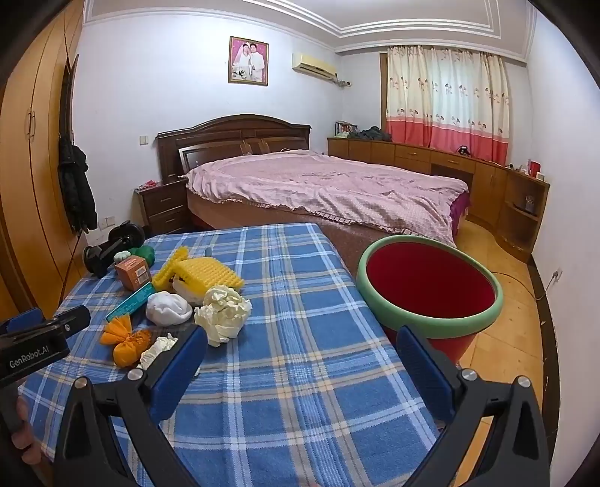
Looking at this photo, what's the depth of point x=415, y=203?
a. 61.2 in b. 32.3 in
b
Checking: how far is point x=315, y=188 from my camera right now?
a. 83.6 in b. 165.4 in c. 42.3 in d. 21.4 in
c
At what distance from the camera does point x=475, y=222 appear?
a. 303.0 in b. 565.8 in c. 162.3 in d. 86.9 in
d
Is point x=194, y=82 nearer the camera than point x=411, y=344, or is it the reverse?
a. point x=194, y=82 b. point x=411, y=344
b
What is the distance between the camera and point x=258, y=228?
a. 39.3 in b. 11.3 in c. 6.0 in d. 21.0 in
d
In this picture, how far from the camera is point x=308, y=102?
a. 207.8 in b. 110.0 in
b
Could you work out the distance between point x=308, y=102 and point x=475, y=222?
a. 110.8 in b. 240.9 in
a
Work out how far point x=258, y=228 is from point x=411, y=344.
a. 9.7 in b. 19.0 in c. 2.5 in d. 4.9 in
b
